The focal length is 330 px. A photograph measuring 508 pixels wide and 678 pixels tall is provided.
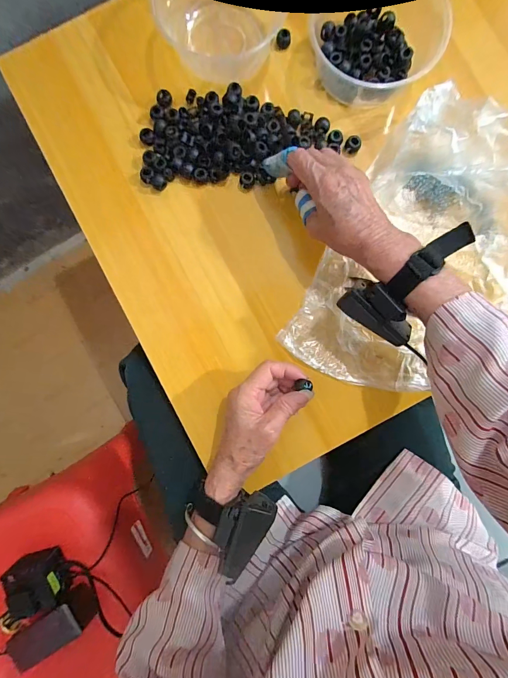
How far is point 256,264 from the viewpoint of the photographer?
1.240 ft

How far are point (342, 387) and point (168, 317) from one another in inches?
8.45

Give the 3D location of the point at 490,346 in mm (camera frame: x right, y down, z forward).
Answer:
(176, 6, 242)

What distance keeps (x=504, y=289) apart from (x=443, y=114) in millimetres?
194

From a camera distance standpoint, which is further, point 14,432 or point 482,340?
point 14,432

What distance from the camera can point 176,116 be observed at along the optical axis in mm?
379

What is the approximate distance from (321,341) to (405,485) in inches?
7.98

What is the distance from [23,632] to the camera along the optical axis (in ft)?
1.686

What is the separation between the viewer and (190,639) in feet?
0.897

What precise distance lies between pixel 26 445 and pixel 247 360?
2.835 ft

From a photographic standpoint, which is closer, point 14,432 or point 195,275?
point 195,275

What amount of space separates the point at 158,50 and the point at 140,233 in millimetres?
222

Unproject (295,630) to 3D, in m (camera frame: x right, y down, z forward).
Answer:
(0.030, 0.211, 0.235)

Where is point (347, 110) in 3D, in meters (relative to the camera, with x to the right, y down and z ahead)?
(0.111, -0.271, 0.385)

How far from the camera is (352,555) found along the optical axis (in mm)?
273

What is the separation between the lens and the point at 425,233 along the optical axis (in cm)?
38.4

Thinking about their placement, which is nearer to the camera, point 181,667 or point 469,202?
point 181,667

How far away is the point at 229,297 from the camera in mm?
377

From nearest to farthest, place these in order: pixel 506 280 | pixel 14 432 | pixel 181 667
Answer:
pixel 181 667 → pixel 506 280 → pixel 14 432

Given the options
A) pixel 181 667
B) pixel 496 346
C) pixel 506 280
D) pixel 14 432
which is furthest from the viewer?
pixel 14 432

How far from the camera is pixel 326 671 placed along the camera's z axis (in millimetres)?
220

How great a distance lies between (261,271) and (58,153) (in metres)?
0.278

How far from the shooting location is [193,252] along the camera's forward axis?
1.247 feet
